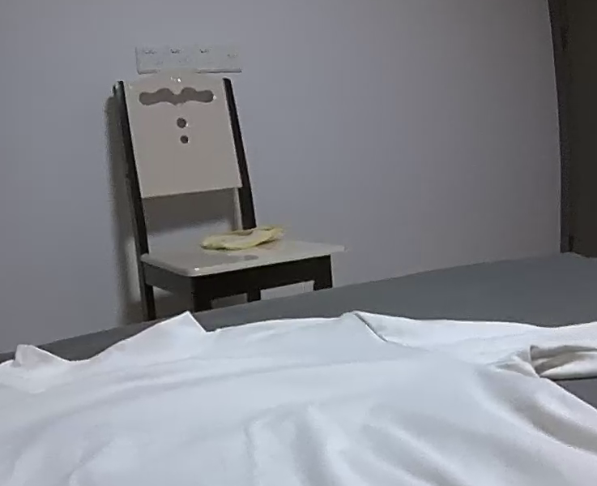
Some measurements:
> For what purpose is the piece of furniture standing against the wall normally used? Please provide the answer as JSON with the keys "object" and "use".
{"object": "chair", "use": "sitting"}
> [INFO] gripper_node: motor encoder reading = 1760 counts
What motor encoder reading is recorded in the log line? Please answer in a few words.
1760 counts
> Need the farther of the surface at (145, 374) and the white long-sleeved shirt at (253, 458) from the camera.
The surface at (145, 374).
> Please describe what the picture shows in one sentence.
A white garment lies spread on a grey surface, with a chair holding a crumpled yellowish item standing against a plain wall behind it.
> Let me know the depth of the surface at (68, 425). Answer in feet.
About 1.1 ft.
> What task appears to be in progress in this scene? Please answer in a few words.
Folding or laying out clothing
> How far away from the viewer does the surface at (535, 36) sit in feet?
I'd say 8.8 ft.
